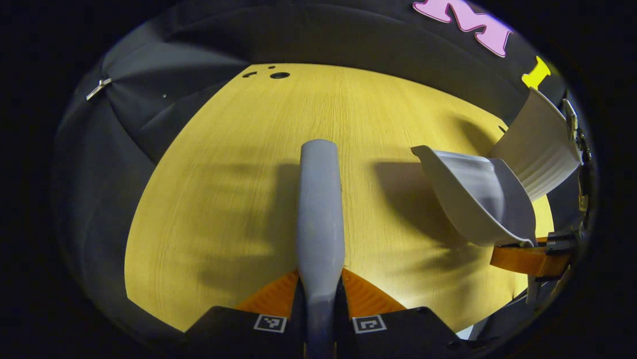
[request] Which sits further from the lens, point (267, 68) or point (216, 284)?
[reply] point (267, 68)
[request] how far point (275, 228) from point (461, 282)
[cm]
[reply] 25.9
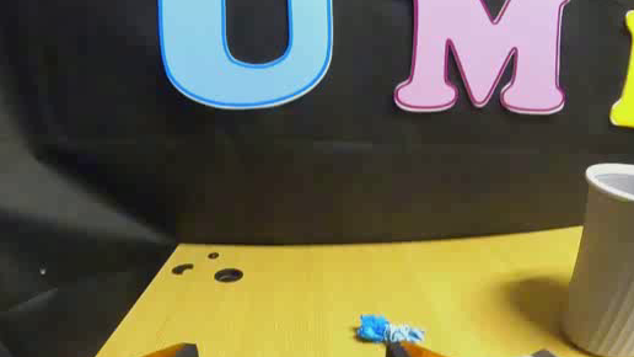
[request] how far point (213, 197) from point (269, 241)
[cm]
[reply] 15.3
